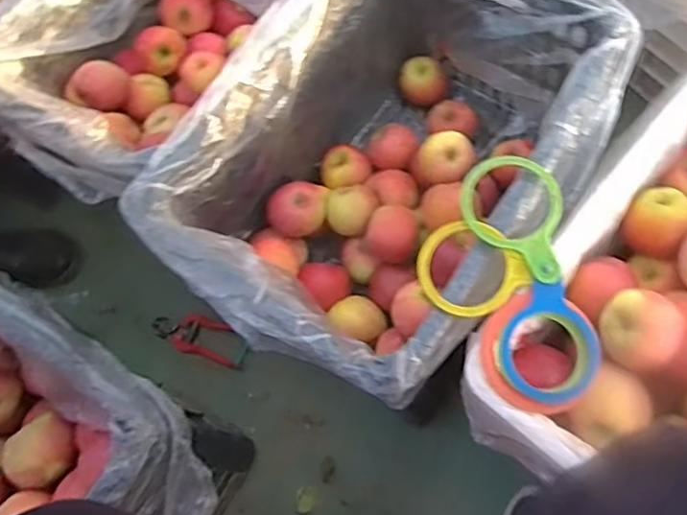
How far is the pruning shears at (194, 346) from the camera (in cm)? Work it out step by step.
Edges: (153, 321), (246, 352)
Physical size across the line of sight ≈ 13.8 cm
Size in the image = √((246 − 153)² + (352 − 321)²) = 98 px
Focal length ≈ 640 px
Distance = focal length × physical size / size in the image = 640 × 13.8 / 98 = 90.1 cm
